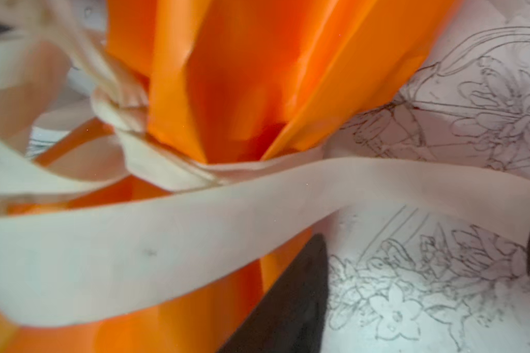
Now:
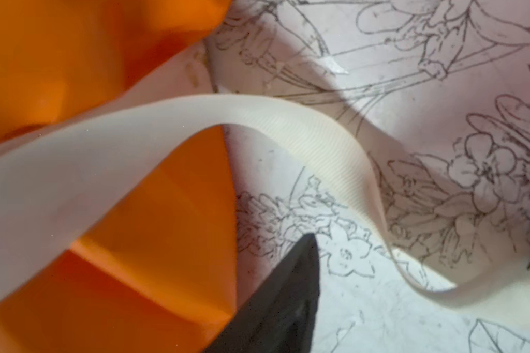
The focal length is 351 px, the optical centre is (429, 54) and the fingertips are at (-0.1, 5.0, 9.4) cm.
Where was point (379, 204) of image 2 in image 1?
[438, 267]
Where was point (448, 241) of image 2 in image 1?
[487, 301]
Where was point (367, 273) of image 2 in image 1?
[412, 335]
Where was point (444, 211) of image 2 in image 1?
[487, 275]
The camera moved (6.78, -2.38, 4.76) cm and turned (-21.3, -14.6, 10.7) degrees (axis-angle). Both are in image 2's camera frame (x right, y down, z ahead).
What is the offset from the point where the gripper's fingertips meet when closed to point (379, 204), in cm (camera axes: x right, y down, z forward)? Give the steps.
Same point in image 1: (438, 267)
Lens distortion: small
Corrected for the turn = (438, 267) rotated by (21.3, 14.6, -10.7) degrees = (548, 109)
Disparity in x = 548 - 379 = 169 px
Pixels from centre = 548 - 429 = 119 px
Depth = (focal length * move right - pixels from centre * move ahead) / disparity = (351 * 6.78 - 119 * 4.76) / 169 = (2379.78 - 566.44) / 169 = 1813.34 / 169 = 10.7 cm
Right of the camera ≈ -1.5 cm
Down from the camera ≈ 4.3 cm
Offset = (right, down, depth) - fingertips = (-1.5, 4.3, 10.7) - (-0.1, 5.0, 9.4) = (-1.4, -0.7, 1.3) cm
Between the fingers? maybe
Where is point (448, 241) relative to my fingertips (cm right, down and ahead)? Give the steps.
Same point in image 1: (487, 301)
Lens distortion: small
Corrected for the turn = (487, 301) rotated by (21.3, 14.6, -10.7) degrees = (599, 132)
Disparity in x = 599 - 448 = 151 px
Pixels from centre = 599 - 429 = 170 px
Depth = (focal length * move right - pixels from centre * move ahead) / disparity = (351 * 6.78 - 170 * 4.76) / 151 = (2379.78 - 809.2) / 151 = 1570.58 / 151 = 10.4 cm
Right of the camera ≈ 0.6 cm
Down from the camera ≈ 5.2 cm
Offset = (right, down, depth) - fingertips = (0.6, 5.2, 10.4) - (-0.1, 5.0, 9.4) = (0.7, 0.2, 1.0) cm
Between the fingers? maybe
